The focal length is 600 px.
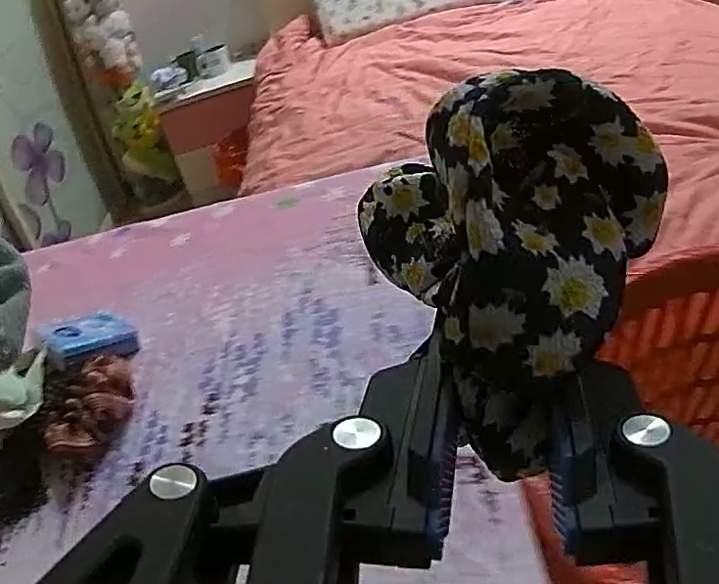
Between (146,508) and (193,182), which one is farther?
(193,182)

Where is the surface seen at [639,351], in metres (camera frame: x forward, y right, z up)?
(0.390, 0.191, -0.047)

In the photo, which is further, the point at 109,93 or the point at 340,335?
the point at 109,93

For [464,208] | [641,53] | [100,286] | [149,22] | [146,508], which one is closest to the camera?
[146,508]

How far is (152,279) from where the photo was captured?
1.629 ft

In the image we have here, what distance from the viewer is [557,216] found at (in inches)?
3.77

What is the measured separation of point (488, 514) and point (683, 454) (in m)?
0.204

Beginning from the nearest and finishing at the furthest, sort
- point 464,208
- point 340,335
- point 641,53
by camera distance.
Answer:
1. point 464,208
2. point 340,335
3. point 641,53

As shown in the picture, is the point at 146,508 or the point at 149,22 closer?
the point at 146,508

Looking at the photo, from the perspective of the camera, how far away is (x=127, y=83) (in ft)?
6.960

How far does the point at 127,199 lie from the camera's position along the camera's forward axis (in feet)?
8.279

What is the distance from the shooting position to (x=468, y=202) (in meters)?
0.092

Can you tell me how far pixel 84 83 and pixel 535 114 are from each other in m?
2.548

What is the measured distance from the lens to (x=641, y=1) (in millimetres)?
1559

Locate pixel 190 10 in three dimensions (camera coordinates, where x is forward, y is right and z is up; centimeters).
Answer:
(211.8, -71.0, 104.0)

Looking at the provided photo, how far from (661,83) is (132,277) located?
3.633 feet

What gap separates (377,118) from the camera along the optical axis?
1.310 meters

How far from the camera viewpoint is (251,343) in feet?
1.303

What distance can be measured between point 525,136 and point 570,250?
0.021 meters

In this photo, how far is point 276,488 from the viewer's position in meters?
0.073

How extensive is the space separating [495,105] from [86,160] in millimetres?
2489

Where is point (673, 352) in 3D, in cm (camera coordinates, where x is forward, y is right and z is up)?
(39.4, 22.1, -5.1)

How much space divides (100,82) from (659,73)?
2.023 meters
